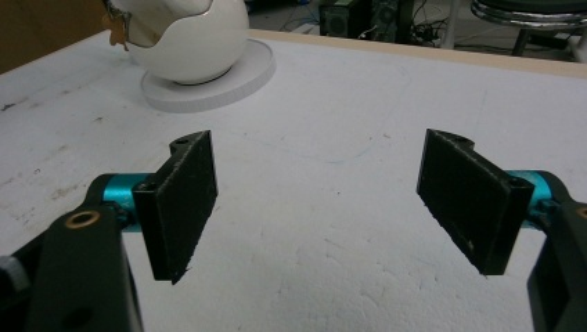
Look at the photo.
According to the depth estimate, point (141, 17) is 31 cm from the camera.
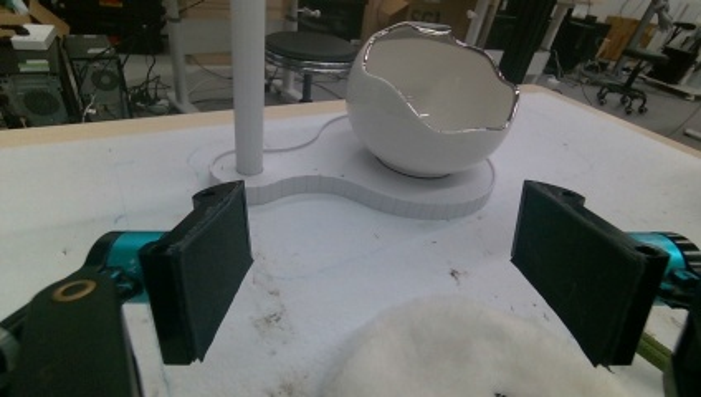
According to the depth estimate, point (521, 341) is 20 cm from the camera.
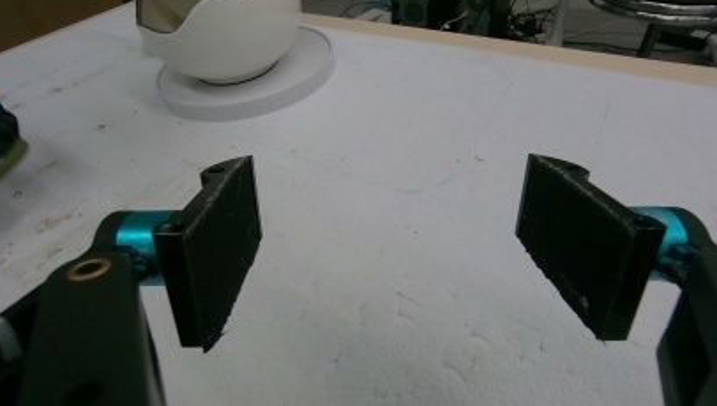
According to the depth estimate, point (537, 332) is 17 cm from the camera.
